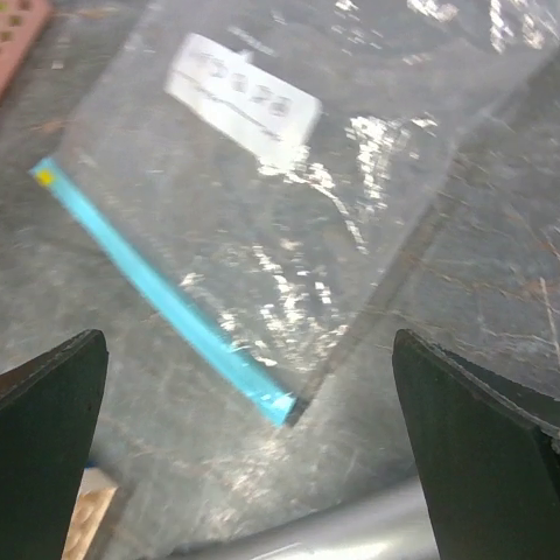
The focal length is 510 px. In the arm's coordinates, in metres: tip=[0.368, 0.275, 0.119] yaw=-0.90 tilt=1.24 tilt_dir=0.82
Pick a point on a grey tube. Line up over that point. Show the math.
Grey tube: pixel (375, 527)
Going straight down, the gripper lands at: (339, 380)
Error right in the image: about 0.017 m
Error up in the image: about -0.061 m
Image right, in the arm's axes = (cos(yaw), sin(yaw)) = (cos(-0.90), sin(-0.90)) = (0.622, -0.783)
Image up, in the arm's axes = (-sin(yaw), cos(yaw)) = (0.783, 0.622)
Move = error right * image right + error up * image up = 0.017 * (0.622, -0.783) + (-0.061) * (0.783, 0.622) = (-0.037, -0.051) m
Target = tip + move = (0.368, 0.275) + (-0.037, -0.051) = (0.331, 0.224) m
Distance to move = sqrt((-0.037)^2 + (-0.051)^2) = 0.063 m
Lined up before moving (within 0.02 m)? 0.063 >= 0.02, so no
